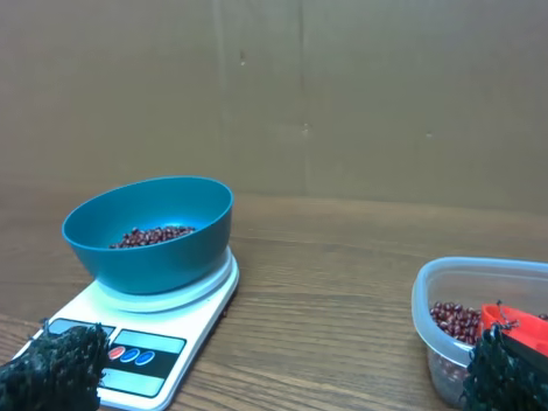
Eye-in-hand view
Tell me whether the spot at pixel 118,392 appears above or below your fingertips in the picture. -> Below
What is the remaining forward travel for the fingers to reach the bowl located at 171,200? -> 35.4 centimetres
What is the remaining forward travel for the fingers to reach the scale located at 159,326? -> 19.5 centimetres
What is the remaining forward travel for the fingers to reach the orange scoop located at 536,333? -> 14.8 centimetres
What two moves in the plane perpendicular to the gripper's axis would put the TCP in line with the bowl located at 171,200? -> Left: 15.0 centimetres, then down: 11.3 centimetres
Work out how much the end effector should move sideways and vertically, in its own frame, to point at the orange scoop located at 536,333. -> Right: 18.3 centimetres, then down: 13.2 centimetres
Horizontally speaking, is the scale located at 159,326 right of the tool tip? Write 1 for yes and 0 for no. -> 0
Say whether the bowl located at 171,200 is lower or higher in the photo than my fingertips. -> Higher
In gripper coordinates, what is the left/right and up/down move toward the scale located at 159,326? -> Left: 12.2 centimetres, then down: 16.9 centimetres
